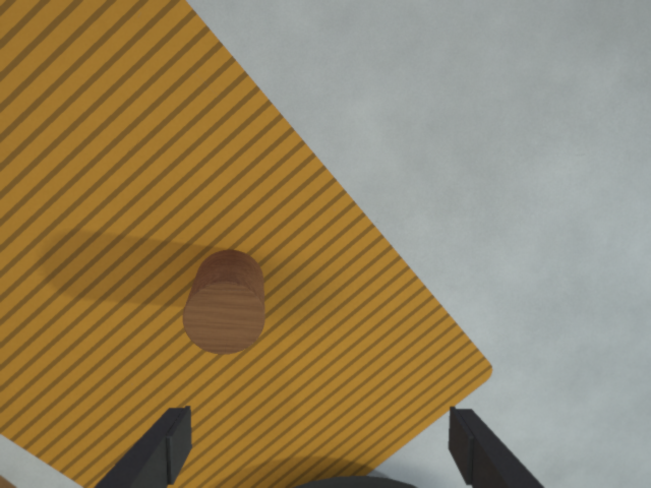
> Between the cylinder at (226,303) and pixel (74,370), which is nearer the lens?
cylinder at (226,303)
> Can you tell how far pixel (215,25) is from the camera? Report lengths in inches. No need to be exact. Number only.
8
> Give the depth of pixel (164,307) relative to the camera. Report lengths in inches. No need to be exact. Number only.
10
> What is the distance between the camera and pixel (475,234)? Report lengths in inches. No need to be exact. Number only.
10
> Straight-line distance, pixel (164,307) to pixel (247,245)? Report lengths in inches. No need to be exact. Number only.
2
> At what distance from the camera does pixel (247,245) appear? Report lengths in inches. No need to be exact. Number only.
10
